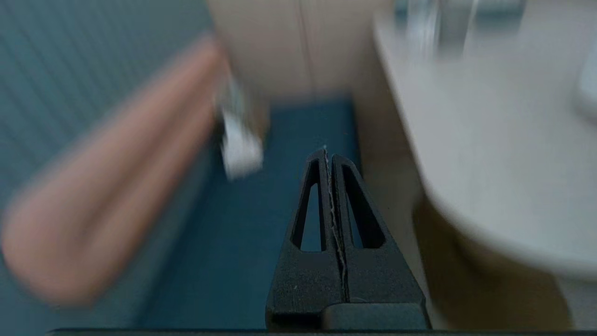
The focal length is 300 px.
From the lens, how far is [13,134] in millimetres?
474

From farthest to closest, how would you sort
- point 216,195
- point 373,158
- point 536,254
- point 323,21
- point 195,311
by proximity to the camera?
point 373,158 > point 323,21 > point 216,195 > point 195,311 > point 536,254

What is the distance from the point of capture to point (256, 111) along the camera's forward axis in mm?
1212

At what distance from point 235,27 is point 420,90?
995 millimetres

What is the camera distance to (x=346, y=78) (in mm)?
1477

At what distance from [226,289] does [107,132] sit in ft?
1.432

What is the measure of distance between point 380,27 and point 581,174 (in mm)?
932

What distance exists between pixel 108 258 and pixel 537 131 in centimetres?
79.4

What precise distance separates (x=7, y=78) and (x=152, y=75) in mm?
388

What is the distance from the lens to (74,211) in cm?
55.0

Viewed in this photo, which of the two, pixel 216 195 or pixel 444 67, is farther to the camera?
pixel 216 195

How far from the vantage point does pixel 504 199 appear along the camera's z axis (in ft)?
1.199

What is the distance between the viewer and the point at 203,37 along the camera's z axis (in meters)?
1.171

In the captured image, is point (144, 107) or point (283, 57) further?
point (283, 57)

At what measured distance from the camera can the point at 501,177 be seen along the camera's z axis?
1.300 feet

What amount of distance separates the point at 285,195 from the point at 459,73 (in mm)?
560

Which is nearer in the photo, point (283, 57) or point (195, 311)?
point (195, 311)

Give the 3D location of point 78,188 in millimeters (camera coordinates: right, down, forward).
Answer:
(-420, 30, 565)

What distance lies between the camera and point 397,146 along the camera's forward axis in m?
1.703

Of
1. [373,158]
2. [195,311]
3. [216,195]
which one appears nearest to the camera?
[195,311]

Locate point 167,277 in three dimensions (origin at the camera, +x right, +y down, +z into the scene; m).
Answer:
(-0.347, 0.270, 0.777)

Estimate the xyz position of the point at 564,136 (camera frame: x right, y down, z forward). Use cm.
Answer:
(37.9, -5.2, 43.7)

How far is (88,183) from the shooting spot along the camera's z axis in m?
0.586
